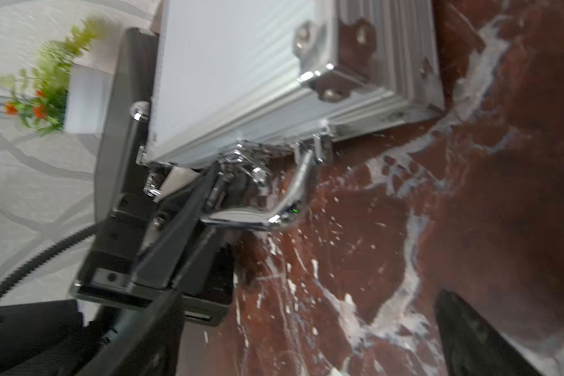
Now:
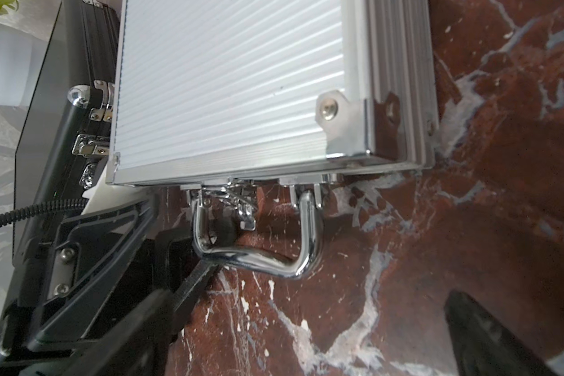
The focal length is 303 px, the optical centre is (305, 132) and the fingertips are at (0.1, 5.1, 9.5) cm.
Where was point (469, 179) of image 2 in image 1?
[502, 126]
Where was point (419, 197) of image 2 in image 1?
[451, 154]
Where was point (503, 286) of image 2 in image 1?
[548, 231]
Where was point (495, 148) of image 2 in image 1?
[526, 90]
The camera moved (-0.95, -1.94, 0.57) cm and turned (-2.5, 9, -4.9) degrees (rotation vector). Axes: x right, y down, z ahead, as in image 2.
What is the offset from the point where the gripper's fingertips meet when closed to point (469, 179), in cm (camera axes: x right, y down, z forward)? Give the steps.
In image 1: (502, 126)
Lens distortion: small, but non-square pixels can throw off triangulation
Estimated depth ≈ 12.3 cm
Right of the camera = (x − centre x) × depth ÷ focal length = (469 − 305) × 12.3 ÷ 303 = 6.7 cm
Down from the camera = (y − centre y) × depth ÷ focal length = (179 − 132) × 12.3 ÷ 303 = 1.9 cm
Offset = (right, down, depth) − fingertips = (6.7, 1.9, 12.3) − (0.1, 5.1, 9.5) = (6.6, -3.2, 2.8) cm
Would closing now pinch that exact spot? no
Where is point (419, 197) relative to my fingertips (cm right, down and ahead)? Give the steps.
In image 1: (451, 154)
Lens distortion: small
With the camera's turn undone = (451, 154) rotated by (2.5, -9, 4.9) degrees = (394, 149)
Shift in y = 149 − 197 = -48 px
Pixels from centre = 149 − 132 = 17 px
Depth = (focal length × move down − pixels from centre × move ahead) ÷ shift = (303 × (-1.94) − 17 × 0.57) ÷ (-48) = (-587.82 − 9.69) ÷ (-48) = -597.51 ÷ (-48) = 12.4 cm
Right of the camera ≈ 4.7 cm
Down from the camera ≈ 2.5 cm
Offset = (right, down, depth) − fingertips = (4.7, 2.5, 12.4) − (0.1, 5.1, 9.5) = (4.6, -2.6, 2.9) cm
Would closing now pinch that exact spot? no
